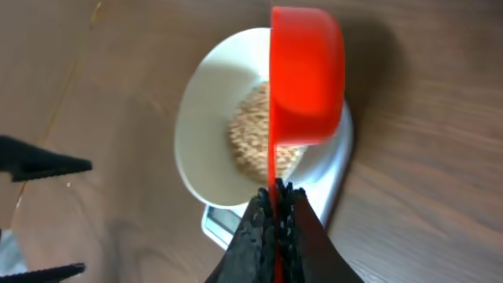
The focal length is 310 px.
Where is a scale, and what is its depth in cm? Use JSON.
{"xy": [321, 168], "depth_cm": 29.5}
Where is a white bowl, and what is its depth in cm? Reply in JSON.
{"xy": [232, 69], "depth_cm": 34.5}
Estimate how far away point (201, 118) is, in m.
0.348
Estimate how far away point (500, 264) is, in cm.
22.4
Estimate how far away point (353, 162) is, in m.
0.312
